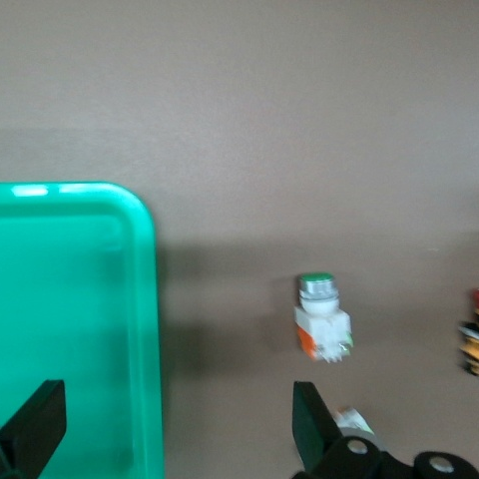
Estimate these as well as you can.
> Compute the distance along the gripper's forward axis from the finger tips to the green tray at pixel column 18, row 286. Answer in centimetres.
Close to 13.0 cm.
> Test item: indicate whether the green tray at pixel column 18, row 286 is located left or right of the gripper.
I'm going with left.
